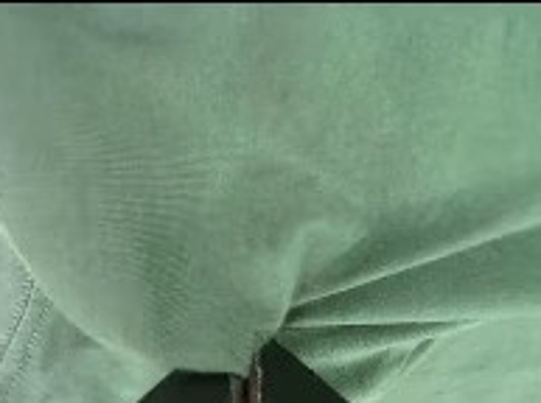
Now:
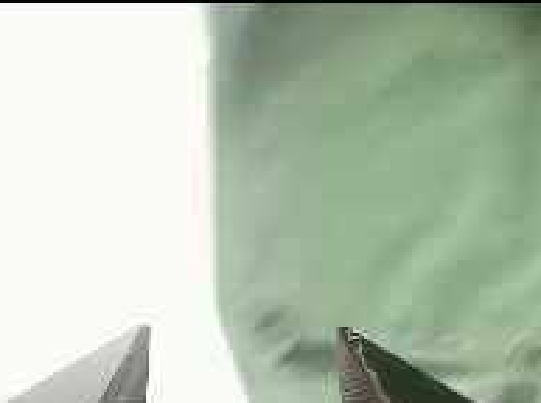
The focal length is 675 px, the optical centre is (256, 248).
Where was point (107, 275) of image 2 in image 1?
out of view
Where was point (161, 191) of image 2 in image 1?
out of view
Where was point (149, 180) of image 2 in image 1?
out of view
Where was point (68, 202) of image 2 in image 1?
out of view
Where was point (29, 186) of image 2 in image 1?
out of view
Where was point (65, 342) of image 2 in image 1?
out of view
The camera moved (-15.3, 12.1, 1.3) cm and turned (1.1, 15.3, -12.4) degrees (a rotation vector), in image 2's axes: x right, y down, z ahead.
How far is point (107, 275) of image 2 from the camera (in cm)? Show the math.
Match in image 1: out of view, so can't triangulate
Estimated depth ≈ 23.5 cm
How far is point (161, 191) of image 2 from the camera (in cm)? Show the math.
Match in image 1: out of view, so can't triangulate
Estimated depth ≈ 22.0 cm
